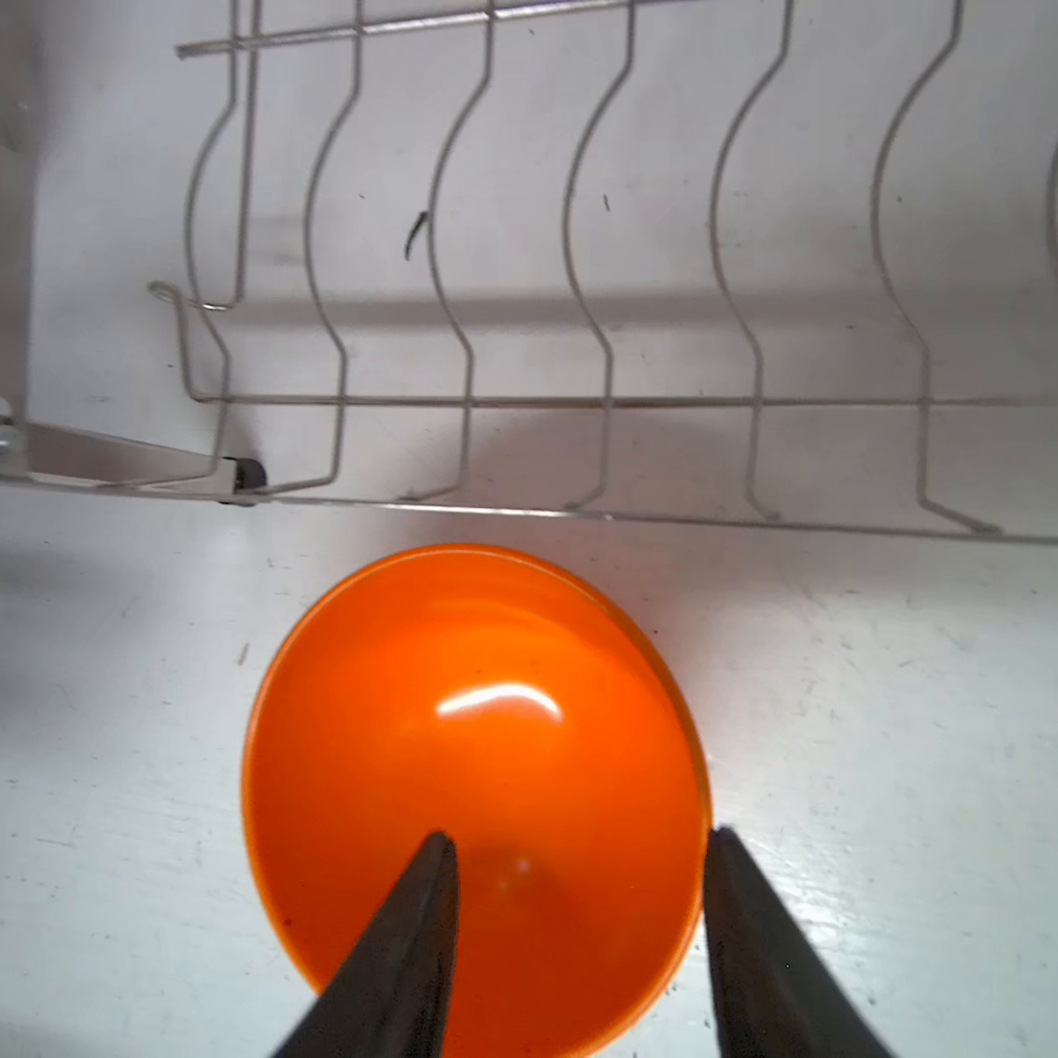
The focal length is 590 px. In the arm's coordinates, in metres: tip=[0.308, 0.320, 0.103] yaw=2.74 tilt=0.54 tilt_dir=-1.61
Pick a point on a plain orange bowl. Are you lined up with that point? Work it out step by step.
Plain orange bowl: at (469, 703)
Where the gripper would land: (626, 729)
Offset right in the picture ≈ -0.046 m
Offset up in the picture ≈ 0.003 m
Picture right, in the arm's axes = (cos(yaw), sin(yaw)) = (cos(2.74), sin(2.74)) = (-0.920, 0.391)
Picture up, in the arm's axes = (-sin(yaw), cos(yaw)) = (-0.391, -0.920)
Move = offset right × picture right + offset up × picture up = -0.046 × (-0.920, 0.391) + 0.003 × (-0.391, -0.920) = (0.041, -0.021) m
New position = tip + move = (0.308, 0.320) + (0.041, -0.021) = (0.349, 0.299) m
Length of the move = √(0.041² + (-0.021)²) = 0.046 m
Lined up (within 0.02 m)? 0.046 ≥ 0.02, so no
